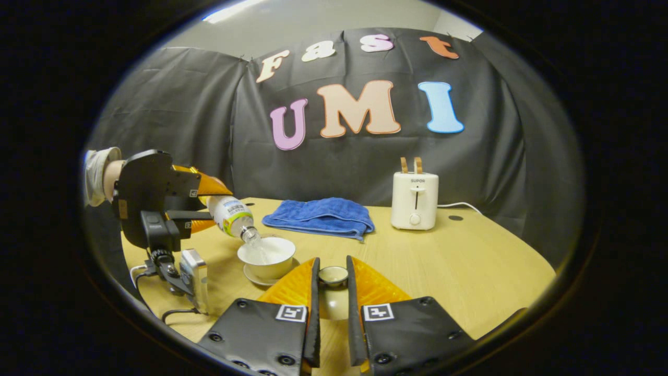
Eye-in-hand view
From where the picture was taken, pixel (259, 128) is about 94.8cm away.
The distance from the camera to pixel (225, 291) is 17.3cm.
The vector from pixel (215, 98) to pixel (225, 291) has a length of 141.8cm.
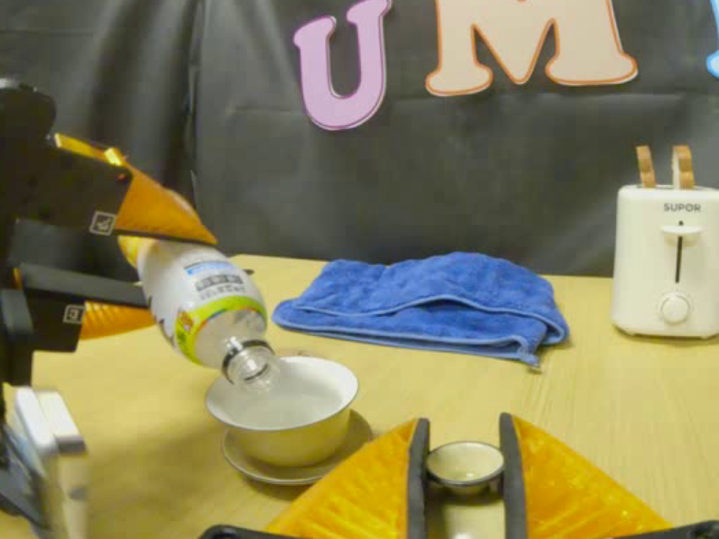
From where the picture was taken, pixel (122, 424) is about 31.2cm away.
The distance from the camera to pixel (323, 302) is 54.7cm.
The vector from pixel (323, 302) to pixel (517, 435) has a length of 43.4cm.
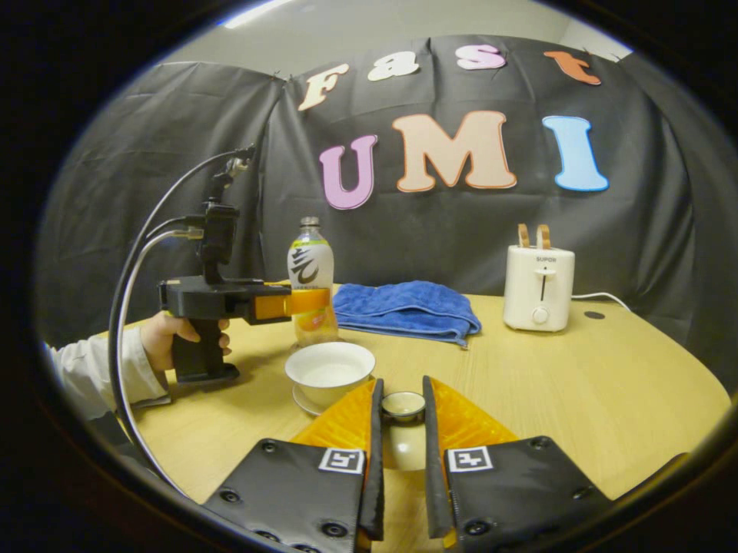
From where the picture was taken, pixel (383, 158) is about 78.2cm away.
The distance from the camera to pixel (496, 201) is 61.1cm.
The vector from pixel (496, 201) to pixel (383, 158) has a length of 42.6cm.
